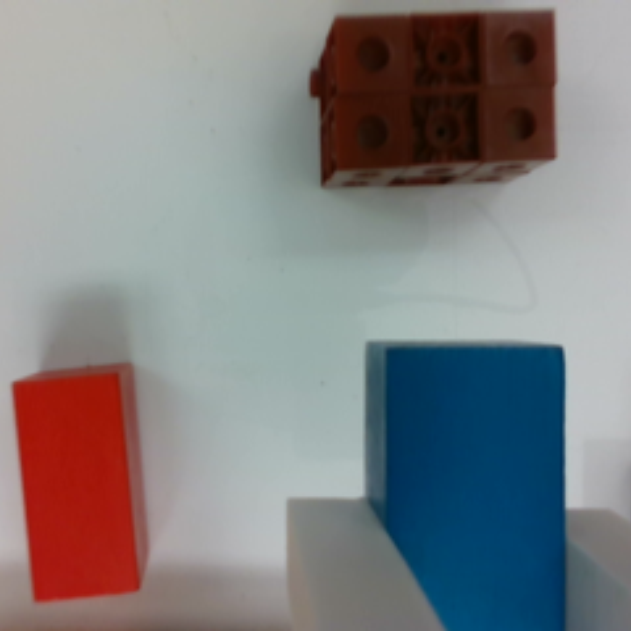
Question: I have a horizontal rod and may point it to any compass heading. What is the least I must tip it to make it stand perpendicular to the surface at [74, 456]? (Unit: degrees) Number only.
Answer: 89

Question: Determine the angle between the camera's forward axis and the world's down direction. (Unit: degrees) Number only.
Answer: 6

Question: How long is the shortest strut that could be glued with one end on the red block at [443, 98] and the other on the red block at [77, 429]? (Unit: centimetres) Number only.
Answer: 7.6

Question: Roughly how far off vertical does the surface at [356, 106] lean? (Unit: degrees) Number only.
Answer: 84

